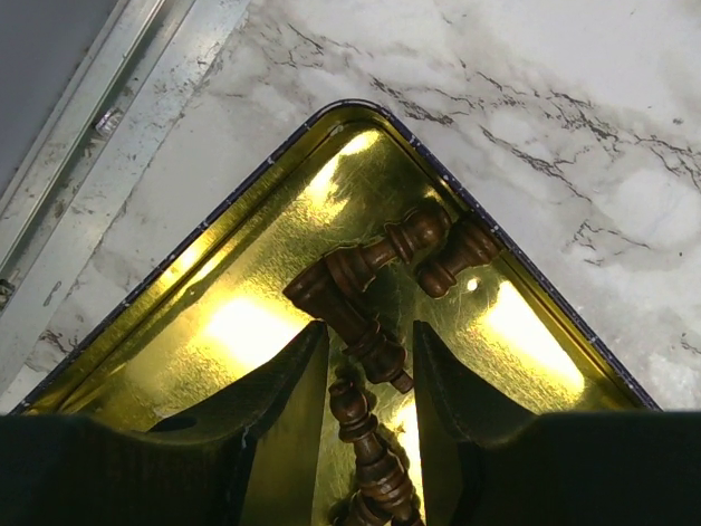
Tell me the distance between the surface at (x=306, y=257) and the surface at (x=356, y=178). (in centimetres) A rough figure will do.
I get 3 centimetres.
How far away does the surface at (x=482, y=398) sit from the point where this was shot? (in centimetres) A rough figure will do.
It's 8 centimetres away.
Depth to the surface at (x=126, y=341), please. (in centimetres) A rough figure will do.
18 centimetres.
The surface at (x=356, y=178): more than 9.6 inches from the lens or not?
No
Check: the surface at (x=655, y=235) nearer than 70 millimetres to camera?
No
